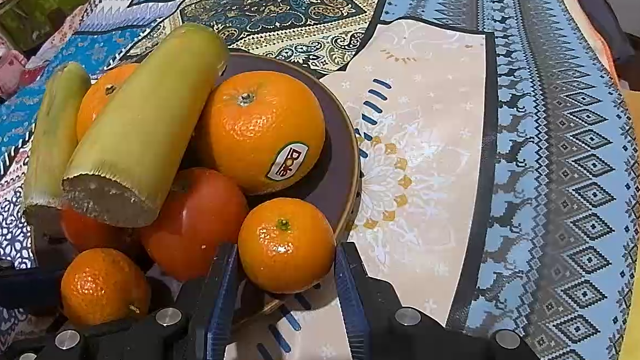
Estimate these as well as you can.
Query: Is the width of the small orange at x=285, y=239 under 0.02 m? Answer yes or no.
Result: no
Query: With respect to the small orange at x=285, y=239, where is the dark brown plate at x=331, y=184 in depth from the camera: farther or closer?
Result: farther
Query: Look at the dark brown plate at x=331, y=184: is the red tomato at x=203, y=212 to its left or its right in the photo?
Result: left
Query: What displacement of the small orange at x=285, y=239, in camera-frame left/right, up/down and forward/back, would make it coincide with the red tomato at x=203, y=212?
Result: 0.030 m to the left, then 0.007 m up, then 0.015 m forward
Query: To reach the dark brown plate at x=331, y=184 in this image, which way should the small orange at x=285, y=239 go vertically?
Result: up
